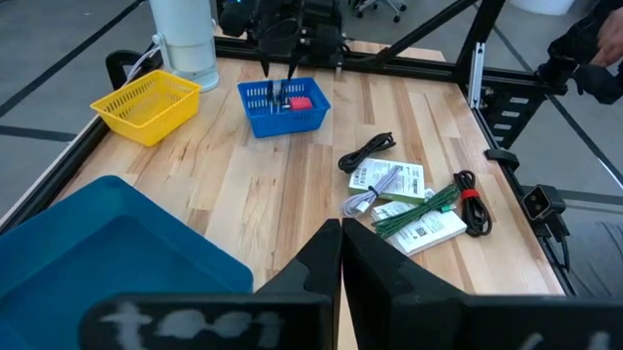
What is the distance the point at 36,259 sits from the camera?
378 mm

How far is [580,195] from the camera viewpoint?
1.813 meters

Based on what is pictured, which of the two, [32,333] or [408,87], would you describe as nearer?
[32,333]

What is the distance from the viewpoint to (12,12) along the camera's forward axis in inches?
104.16

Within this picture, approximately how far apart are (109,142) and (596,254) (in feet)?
2.718

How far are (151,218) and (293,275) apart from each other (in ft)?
1.327

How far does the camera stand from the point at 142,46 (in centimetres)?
245.3

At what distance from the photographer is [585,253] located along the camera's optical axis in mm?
506

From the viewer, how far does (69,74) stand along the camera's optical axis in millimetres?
2106

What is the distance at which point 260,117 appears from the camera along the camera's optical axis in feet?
1.816

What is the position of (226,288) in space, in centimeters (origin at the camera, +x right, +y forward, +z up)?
(-10.3, 39.0, -13.8)

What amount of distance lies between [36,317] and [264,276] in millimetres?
248

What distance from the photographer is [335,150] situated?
0.590 metres

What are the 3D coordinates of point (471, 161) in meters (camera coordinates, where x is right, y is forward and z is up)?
(0.302, 0.603, 0.025)

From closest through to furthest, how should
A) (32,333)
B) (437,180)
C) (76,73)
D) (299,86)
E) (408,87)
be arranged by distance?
(32,333)
(437,180)
(299,86)
(408,87)
(76,73)

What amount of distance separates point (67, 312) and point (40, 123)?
1884 mm

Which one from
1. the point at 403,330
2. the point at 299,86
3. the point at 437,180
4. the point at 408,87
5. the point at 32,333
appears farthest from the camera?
the point at 408,87

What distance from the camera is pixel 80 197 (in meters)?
0.394

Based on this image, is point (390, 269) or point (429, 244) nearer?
point (390, 269)

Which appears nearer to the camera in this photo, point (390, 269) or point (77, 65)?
point (390, 269)

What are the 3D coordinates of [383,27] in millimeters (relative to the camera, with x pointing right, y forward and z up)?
(705, 3131, 1441)

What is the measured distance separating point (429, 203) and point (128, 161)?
1.578 ft

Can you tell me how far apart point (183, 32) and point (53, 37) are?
8.594 feet
